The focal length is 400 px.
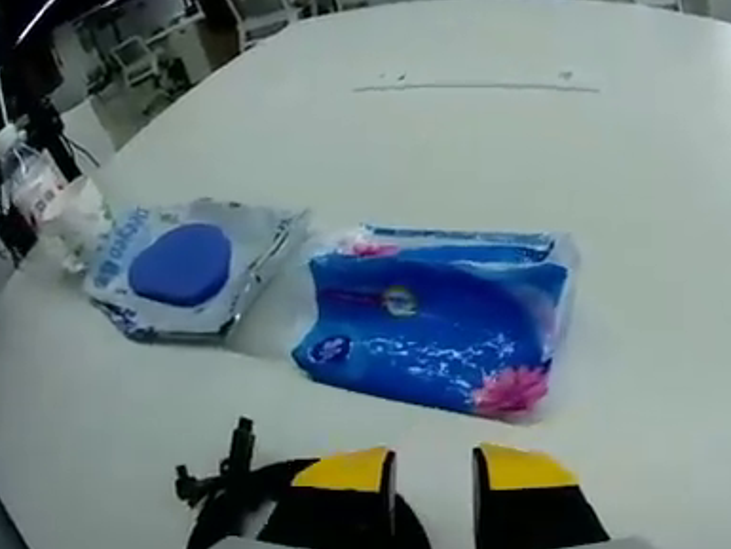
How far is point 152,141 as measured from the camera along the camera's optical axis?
56.3 cm

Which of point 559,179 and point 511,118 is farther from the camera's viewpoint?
point 511,118

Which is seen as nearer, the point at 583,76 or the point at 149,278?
the point at 149,278

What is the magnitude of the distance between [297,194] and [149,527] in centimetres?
26.6

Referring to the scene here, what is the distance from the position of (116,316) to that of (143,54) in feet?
15.22

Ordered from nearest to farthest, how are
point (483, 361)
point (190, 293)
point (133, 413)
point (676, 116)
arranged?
point (483, 361) < point (133, 413) < point (190, 293) < point (676, 116)

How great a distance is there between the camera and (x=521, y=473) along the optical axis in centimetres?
8.1

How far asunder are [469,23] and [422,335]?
631 millimetres

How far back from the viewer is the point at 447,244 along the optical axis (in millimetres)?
231

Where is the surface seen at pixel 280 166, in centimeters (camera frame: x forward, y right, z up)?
(36.7, -8.3, 10.2)

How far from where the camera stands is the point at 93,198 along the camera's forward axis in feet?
0.99

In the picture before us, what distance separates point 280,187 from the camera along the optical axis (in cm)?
34.0

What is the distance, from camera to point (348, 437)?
0.581 feet

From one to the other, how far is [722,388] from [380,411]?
6.76 inches

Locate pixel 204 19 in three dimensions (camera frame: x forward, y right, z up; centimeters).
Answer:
(296.2, -159.0, 231.6)

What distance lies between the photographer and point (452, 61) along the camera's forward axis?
46.0 centimetres

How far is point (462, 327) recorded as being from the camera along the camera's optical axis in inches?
7.43

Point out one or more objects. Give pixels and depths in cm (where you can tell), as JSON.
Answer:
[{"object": "table", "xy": [652, 149], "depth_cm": 25.7}, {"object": "cable", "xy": [243, 500]}, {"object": "tissue pack", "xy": [439, 339], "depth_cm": 18.9}]
